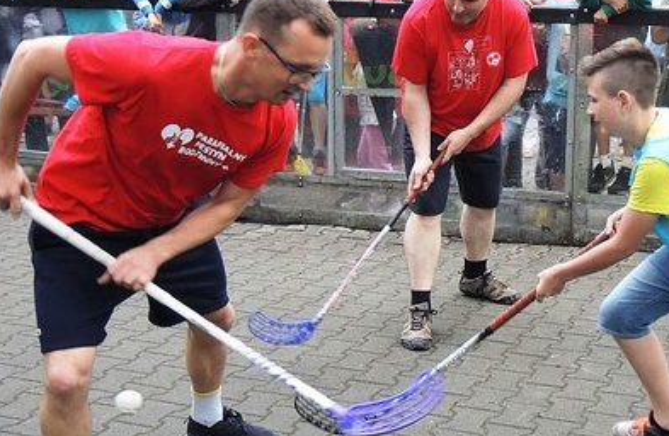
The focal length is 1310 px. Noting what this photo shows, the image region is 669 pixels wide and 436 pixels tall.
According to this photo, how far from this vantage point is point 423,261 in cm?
640

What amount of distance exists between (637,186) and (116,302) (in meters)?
1.75

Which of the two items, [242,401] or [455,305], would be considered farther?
[455,305]

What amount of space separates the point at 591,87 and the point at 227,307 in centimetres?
152

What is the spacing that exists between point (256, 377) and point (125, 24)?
3.74 metres

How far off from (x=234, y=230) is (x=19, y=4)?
7.30 ft

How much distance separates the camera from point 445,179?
6.55 m

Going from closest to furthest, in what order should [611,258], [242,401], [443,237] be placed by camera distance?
1. [611,258]
2. [242,401]
3. [443,237]

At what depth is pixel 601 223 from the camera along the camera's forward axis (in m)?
7.97

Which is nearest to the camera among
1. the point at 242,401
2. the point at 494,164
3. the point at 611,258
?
the point at 611,258

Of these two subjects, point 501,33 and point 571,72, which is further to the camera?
point 571,72

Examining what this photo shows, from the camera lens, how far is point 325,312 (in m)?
6.55

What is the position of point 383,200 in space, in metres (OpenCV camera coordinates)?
(0.32, -0.12, 8.43)

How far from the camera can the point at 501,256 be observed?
7843 millimetres

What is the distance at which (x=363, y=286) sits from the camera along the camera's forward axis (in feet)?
23.7

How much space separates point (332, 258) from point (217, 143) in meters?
3.82

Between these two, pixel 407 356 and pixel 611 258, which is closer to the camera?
pixel 611 258

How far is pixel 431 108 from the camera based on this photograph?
6.53 m

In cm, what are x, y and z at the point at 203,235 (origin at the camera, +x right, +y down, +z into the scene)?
(-41, 6, 415)

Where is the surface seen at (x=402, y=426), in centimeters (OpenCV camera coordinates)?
(23, 69, 432)

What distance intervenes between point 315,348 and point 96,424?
1270 mm

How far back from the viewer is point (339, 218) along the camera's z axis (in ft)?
27.9

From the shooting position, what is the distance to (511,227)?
26.7 feet
